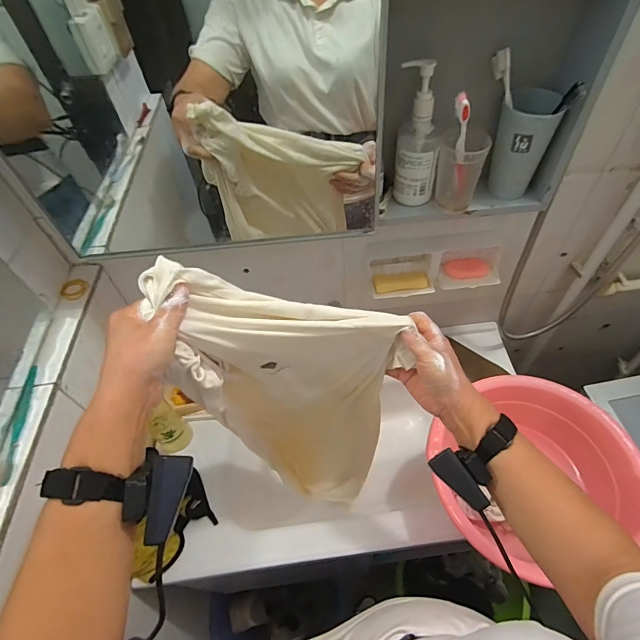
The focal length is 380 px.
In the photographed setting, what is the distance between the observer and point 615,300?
935 mm

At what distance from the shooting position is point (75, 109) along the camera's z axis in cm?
153.1

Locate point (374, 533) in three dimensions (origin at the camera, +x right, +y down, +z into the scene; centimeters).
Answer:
(10.0, 38.5, 65.4)

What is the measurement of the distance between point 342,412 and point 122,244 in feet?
1.76

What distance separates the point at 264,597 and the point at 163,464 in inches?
38.20

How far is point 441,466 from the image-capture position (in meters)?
0.39

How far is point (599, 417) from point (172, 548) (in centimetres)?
77.9

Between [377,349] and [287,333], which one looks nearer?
[287,333]

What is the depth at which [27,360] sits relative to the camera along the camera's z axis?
1.885 ft

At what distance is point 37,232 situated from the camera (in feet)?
2.13

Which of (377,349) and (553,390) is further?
(553,390)

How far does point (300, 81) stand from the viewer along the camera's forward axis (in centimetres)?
86.2

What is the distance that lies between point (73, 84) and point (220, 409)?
155.5 cm

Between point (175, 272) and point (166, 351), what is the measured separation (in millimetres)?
75

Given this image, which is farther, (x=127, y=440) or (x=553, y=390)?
(x=553, y=390)

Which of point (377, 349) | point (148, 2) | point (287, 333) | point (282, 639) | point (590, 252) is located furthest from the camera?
point (148, 2)

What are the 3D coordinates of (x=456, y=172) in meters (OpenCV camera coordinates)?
(0.193, -0.202, 0.533)

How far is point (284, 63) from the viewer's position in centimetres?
84.8

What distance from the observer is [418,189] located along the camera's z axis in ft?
1.84

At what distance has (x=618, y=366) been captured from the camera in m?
1.04

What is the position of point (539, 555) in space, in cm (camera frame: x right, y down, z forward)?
(22.4, 24.0, 35.3)

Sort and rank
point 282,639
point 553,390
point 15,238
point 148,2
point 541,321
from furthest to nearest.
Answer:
1. point 148,2
2. point 282,639
3. point 541,321
4. point 553,390
5. point 15,238

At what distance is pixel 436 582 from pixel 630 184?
117.7cm
